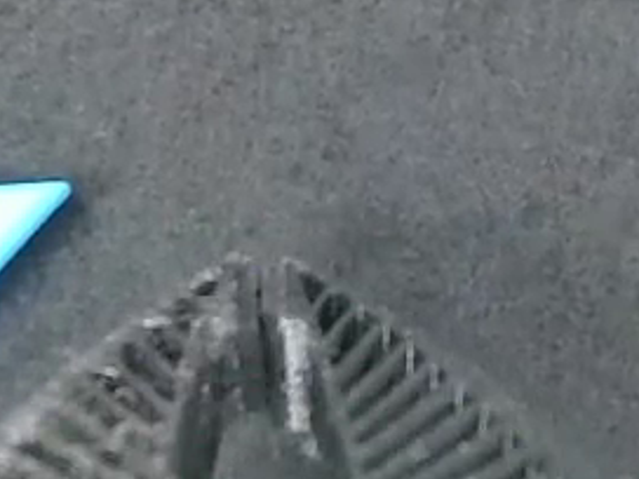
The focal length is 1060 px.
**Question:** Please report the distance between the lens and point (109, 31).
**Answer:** 14.3cm

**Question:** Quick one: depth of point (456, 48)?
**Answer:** 14.9cm

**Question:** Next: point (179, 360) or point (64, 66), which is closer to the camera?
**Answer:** point (179, 360)

